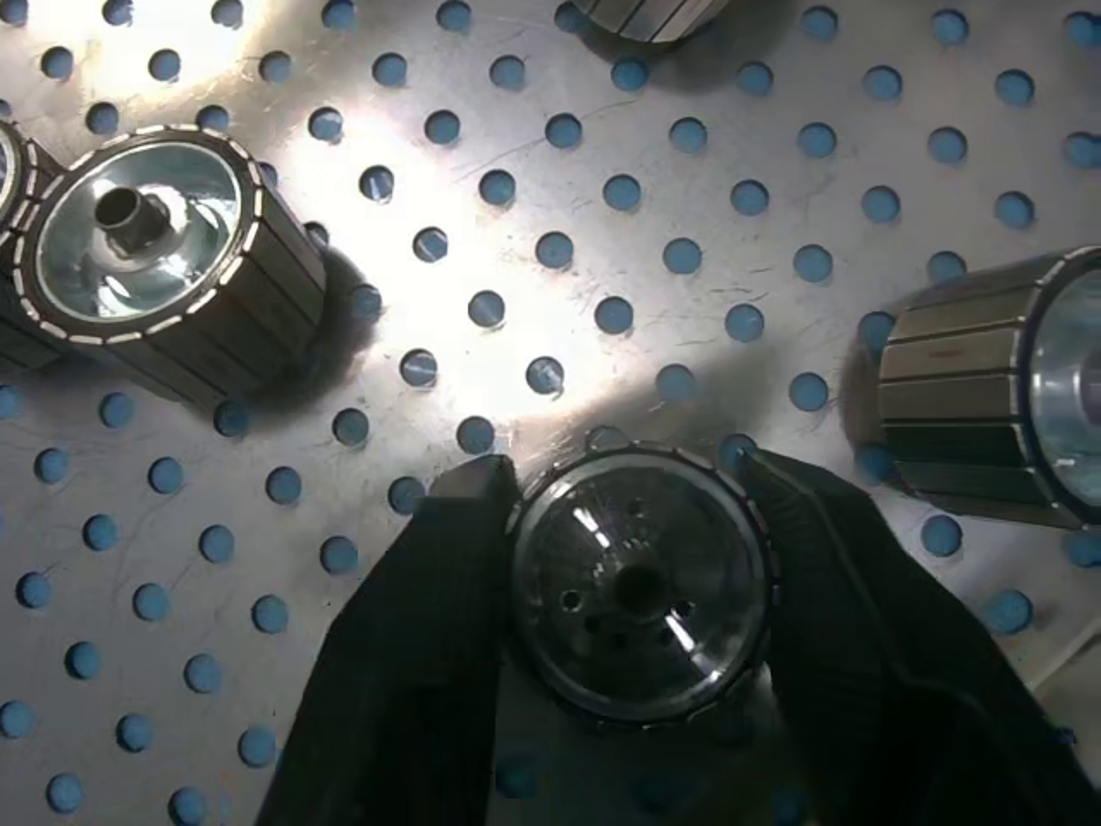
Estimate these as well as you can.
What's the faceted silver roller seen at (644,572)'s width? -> about 3.6 centimetres
